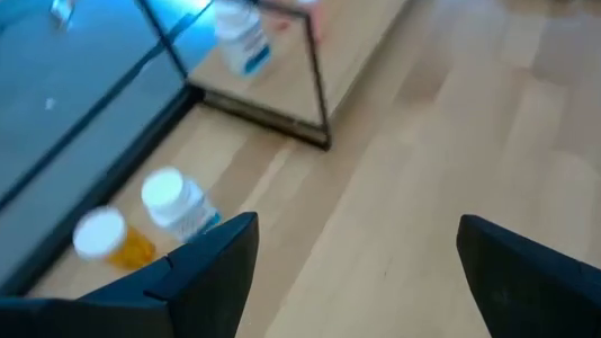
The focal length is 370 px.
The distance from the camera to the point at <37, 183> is 1554 millimeters.
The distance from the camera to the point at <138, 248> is 365 millimeters.
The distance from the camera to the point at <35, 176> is 1581 millimeters.
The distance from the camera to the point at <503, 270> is 79 millimeters.
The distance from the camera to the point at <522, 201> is 354 millimeters.
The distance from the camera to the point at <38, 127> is 1743 millimeters.
